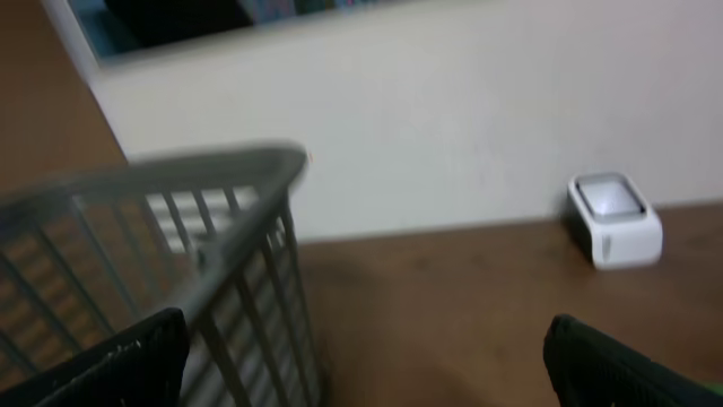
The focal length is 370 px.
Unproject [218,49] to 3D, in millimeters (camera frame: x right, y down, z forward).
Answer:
(-231, -246, 580)

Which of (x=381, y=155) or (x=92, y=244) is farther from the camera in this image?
(x=381, y=155)

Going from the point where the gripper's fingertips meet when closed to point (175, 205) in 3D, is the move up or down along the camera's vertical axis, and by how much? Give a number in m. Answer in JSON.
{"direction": "up", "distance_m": 0.032}

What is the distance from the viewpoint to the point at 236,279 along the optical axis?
21.0 cm

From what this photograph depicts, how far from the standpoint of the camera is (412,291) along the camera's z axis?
21.17 inches

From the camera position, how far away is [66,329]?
0.370 meters

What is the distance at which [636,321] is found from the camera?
42.5 centimetres

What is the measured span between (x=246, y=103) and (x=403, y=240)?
0.358 m

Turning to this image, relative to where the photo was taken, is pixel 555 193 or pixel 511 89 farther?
pixel 555 193

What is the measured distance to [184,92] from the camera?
2.020 ft

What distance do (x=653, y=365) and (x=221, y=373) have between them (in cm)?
19.6

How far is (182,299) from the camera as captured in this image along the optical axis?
16.3cm

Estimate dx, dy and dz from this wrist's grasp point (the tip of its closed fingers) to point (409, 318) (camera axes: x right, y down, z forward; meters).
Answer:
(0.062, 0.119, 0.396)

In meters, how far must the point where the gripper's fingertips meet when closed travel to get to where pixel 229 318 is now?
0.137

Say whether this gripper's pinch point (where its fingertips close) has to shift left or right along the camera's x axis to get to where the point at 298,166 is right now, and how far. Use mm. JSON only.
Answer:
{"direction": "left", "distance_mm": 47}

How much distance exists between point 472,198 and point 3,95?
2.292 ft

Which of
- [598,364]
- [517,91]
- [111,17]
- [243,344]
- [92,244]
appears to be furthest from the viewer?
[111,17]

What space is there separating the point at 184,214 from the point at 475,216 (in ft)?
1.560

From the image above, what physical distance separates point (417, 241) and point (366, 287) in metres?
0.139

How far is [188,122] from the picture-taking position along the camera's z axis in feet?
2.097

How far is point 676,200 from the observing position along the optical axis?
0.600 m

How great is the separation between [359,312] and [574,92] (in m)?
0.453

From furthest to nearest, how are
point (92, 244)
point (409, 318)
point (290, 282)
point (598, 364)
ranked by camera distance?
1. point (409, 318)
2. point (92, 244)
3. point (290, 282)
4. point (598, 364)

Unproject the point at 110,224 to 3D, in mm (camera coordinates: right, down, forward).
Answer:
(-273, 22, 391)

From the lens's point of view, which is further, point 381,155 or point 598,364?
point 381,155

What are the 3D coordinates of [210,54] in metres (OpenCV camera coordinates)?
(-0.246, -0.239, 0.585)

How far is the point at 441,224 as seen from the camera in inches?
26.42
